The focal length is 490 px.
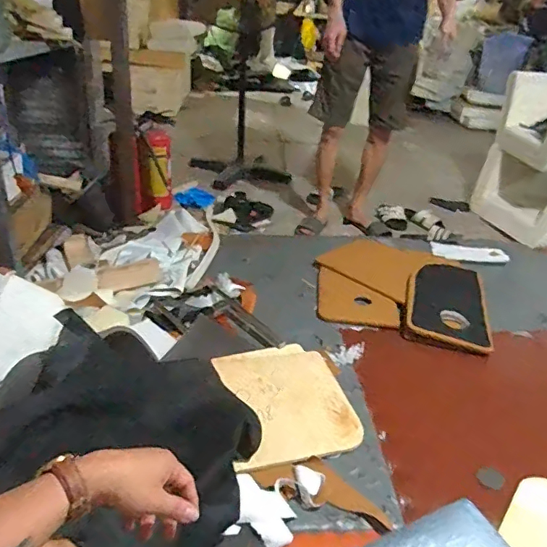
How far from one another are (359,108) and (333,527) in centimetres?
161.2

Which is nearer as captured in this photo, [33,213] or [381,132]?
[33,213]

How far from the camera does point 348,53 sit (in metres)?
1.882

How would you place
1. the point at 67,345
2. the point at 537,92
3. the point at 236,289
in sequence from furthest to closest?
the point at 537,92 → the point at 236,289 → the point at 67,345

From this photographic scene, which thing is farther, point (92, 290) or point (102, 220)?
point (102, 220)

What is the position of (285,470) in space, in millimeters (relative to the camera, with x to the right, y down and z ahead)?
(24, 403, 1002)

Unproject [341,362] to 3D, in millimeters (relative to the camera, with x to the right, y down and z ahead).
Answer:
(182, 239, 1321)

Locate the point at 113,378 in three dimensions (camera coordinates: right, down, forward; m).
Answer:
(-0.301, 0.199, 0.926)

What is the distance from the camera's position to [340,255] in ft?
5.775

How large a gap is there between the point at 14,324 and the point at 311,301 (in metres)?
0.873

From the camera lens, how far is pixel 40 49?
63.17 inches

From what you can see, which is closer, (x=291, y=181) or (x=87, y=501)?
(x=87, y=501)

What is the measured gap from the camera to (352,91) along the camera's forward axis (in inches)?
77.33

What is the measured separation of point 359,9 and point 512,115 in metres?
0.964

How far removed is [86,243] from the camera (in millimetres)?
1789

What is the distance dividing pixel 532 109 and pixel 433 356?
1.493 meters

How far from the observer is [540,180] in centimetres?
207.2

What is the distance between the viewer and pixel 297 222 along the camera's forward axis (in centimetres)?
213.6

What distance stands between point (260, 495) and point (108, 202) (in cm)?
146.2

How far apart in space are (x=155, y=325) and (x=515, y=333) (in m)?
1.083

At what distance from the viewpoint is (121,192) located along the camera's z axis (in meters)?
2.026

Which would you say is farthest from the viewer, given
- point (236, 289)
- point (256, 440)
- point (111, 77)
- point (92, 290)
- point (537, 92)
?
point (537, 92)

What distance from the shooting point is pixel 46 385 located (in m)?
0.804
